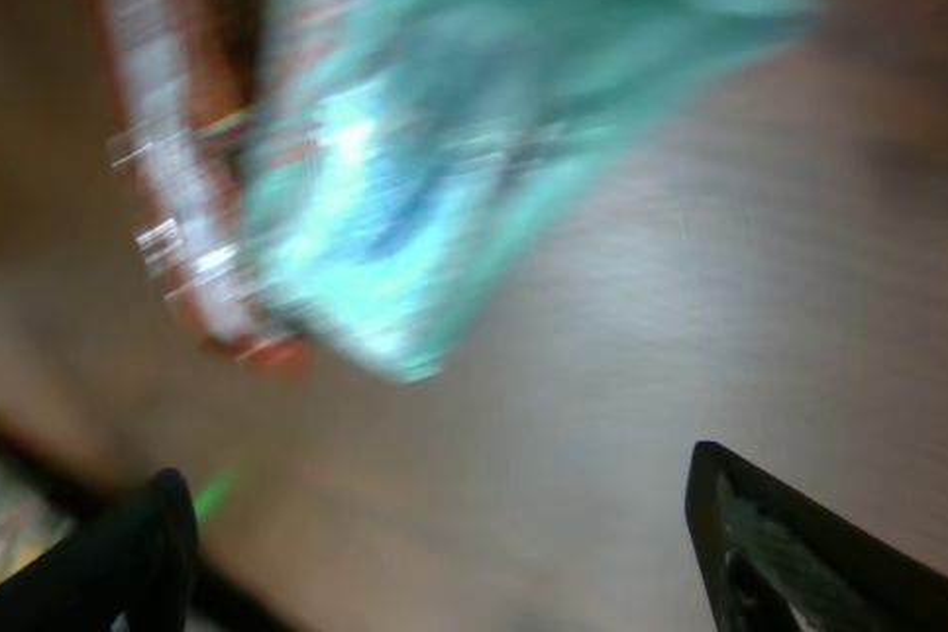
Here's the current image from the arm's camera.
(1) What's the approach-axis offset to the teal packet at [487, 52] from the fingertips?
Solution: I'd say 0.030 m.
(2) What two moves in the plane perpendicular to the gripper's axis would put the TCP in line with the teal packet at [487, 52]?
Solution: Move 0.010 m right and 0.062 m up.
